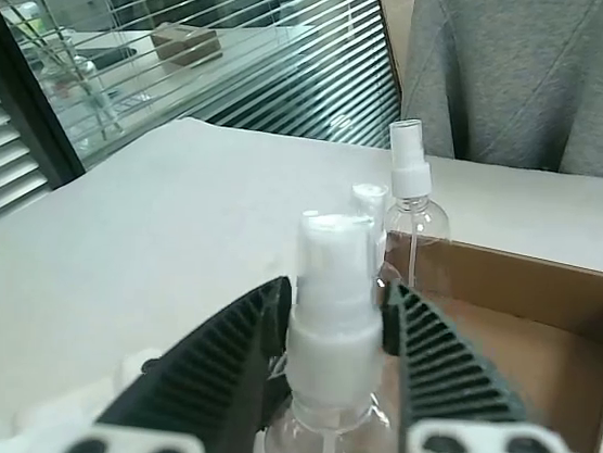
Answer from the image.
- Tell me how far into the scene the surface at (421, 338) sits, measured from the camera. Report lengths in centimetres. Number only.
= 10.1
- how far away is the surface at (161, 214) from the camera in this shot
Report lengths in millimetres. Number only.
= 549
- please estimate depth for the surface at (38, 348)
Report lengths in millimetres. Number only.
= 415
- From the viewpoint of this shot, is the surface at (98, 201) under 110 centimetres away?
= Yep
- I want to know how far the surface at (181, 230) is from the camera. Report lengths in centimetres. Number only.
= 51.1
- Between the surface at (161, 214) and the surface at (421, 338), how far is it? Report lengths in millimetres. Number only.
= 484
